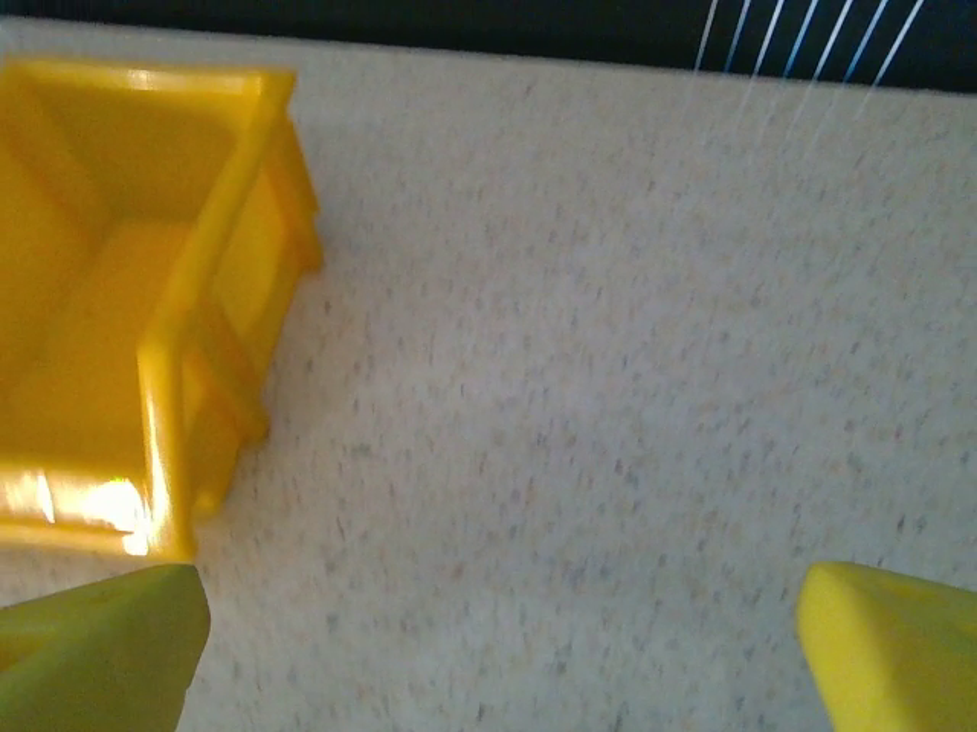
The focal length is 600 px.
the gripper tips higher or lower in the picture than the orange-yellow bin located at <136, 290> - lower
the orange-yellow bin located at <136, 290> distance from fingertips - 9.7 inches
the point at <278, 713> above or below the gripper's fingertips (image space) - below
